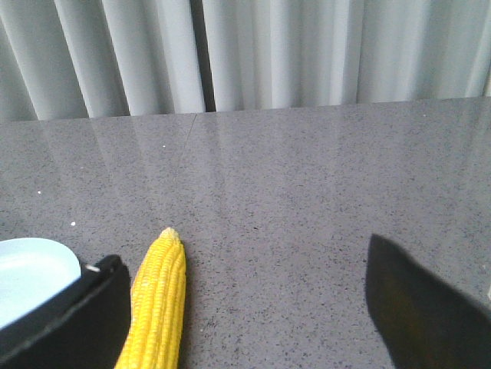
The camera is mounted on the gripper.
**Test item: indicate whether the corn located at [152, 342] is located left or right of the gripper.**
Left, I think.

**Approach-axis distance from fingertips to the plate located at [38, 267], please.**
252 millimeters from the fingertips.

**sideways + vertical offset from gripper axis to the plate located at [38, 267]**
It's 226 millimeters left and 166 millimeters down in the gripper's frame.

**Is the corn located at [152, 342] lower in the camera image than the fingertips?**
Yes.

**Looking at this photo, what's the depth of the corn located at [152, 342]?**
Roughly 281 millimeters from the viewpoint.

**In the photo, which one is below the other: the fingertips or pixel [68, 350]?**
In the photo, pixel [68, 350] is below the fingertips.

